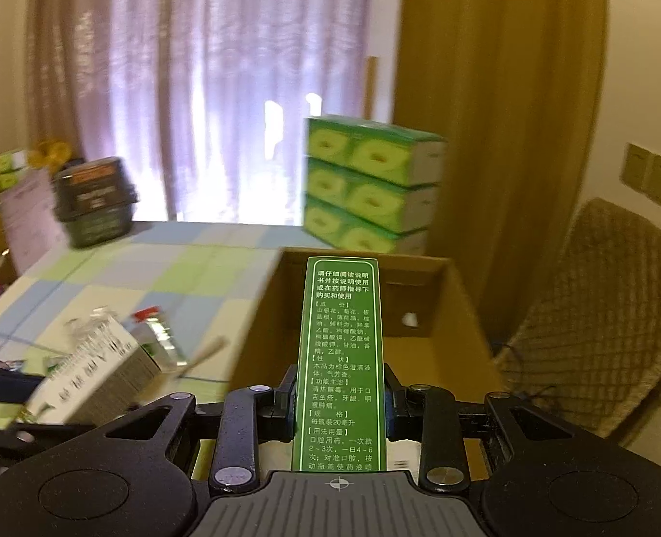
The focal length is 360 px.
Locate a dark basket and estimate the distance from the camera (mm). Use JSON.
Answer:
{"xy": [93, 202], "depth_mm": 636}

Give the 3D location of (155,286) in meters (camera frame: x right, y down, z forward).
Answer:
(-0.303, 0.028, 0.574)

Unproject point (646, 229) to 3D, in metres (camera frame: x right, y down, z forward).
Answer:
(0.567, -0.080, 0.463)

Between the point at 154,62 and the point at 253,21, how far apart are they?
46.2 centimetres

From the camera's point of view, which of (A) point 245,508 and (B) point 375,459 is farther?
(B) point 375,459

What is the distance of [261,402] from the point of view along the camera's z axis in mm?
94

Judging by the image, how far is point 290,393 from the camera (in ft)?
0.347

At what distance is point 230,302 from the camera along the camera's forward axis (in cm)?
54.8

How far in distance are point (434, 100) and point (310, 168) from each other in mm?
287

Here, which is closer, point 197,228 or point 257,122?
point 197,228

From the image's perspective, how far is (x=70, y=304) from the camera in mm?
509

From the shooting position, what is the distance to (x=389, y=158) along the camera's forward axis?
547mm

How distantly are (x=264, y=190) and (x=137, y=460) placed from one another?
5.442ft

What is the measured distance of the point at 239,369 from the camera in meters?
0.278

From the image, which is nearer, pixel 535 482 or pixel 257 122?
pixel 535 482

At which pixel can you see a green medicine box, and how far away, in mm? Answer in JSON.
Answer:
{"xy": [341, 352], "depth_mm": 112}

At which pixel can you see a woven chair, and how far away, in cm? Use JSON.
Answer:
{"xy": [619, 317], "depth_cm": 50.3}

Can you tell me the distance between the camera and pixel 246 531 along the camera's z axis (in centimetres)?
4.3

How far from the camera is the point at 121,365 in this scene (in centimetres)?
15.3
